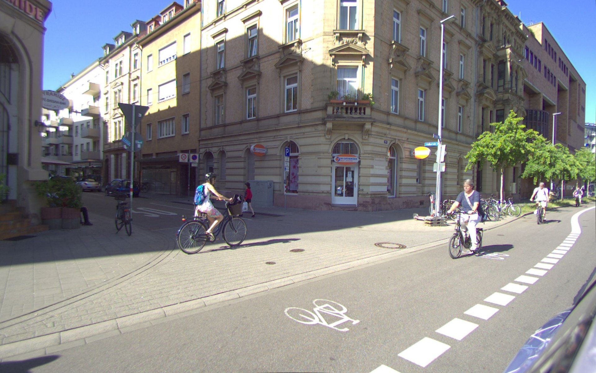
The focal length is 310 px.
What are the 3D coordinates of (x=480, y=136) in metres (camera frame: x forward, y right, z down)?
(20.52, 12.41, -2.95)

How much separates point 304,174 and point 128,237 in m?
10.2

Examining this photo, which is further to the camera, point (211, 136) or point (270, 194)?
point (211, 136)

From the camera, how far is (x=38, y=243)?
6.95 m

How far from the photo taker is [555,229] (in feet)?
36.8

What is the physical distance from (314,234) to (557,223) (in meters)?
11.8

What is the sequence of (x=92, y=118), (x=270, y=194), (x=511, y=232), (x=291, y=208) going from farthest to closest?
(x=92, y=118), (x=270, y=194), (x=291, y=208), (x=511, y=232)

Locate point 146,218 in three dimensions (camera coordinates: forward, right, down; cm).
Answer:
(1263, -605, 139)

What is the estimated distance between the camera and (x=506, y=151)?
63.5 ft

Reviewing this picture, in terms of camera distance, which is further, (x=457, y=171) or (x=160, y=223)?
(x=457, y=171)

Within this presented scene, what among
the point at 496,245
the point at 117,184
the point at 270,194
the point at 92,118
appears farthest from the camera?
the point at 92,118

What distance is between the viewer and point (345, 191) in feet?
64.4

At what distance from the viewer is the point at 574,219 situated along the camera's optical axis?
15.0m

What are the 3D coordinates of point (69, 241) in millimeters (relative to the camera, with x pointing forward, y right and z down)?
(7320, -5346, 1344)

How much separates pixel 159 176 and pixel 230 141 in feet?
35.0

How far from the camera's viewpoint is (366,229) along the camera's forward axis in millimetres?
10449

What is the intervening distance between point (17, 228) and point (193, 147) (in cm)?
1708

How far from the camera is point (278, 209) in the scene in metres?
16.3

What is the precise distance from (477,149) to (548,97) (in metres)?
31.6

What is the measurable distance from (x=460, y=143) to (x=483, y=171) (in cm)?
505

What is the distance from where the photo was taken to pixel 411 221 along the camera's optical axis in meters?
12.6

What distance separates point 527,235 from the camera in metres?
9.74
